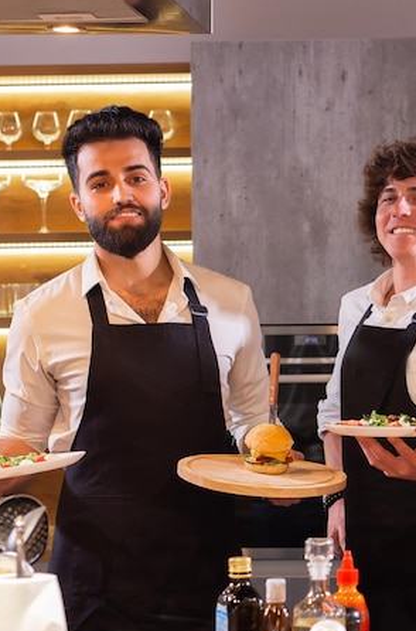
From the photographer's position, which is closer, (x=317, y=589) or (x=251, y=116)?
(x=317, y=589)

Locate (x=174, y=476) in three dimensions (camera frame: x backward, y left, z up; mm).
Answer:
(-2718, 73, -355)

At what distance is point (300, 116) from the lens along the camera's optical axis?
13.8 feet

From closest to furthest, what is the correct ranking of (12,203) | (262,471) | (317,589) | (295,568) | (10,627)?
(10,627), (317,589), (262,471), (295,568), (12,203)

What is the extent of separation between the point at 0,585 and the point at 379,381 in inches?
60.6

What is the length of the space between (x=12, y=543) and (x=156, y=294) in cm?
130

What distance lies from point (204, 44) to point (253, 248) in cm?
71

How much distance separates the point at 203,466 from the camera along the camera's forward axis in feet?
8.47

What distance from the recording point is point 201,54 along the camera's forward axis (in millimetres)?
4204

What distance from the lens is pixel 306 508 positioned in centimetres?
415

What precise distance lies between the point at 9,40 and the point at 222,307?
2190mm

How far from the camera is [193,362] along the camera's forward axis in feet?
9.25

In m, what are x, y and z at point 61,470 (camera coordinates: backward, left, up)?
(-4.64, 0.55, -0.58)

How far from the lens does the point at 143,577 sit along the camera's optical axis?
267 centimetres

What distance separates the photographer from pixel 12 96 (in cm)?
480

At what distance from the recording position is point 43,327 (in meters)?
2.84

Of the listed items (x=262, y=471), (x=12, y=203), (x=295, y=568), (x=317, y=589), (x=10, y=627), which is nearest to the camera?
(x=10, y=627)

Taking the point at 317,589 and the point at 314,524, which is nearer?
the point at 317,589

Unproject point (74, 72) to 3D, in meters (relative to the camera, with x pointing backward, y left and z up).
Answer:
(-4.56, 0.49, 0.89)

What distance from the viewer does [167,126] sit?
452 centimetres

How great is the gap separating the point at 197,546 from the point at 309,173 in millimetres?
1852

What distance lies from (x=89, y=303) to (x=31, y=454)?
1.39 ft

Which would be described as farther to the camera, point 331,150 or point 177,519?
point 331,150
